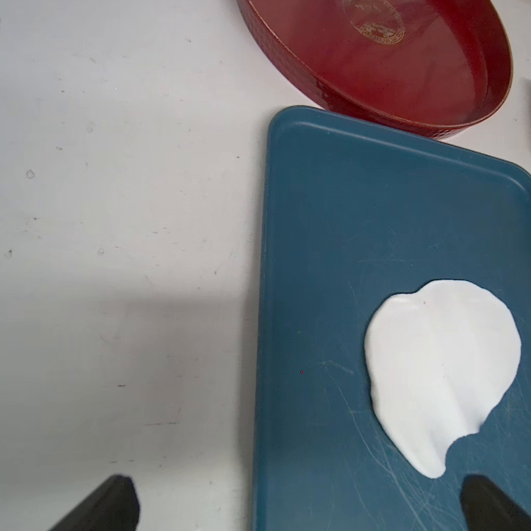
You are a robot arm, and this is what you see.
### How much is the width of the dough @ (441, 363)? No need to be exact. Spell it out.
ten centimetres

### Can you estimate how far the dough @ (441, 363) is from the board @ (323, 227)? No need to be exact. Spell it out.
twelve centimetres

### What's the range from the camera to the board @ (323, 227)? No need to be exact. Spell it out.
twenty-five centimetres

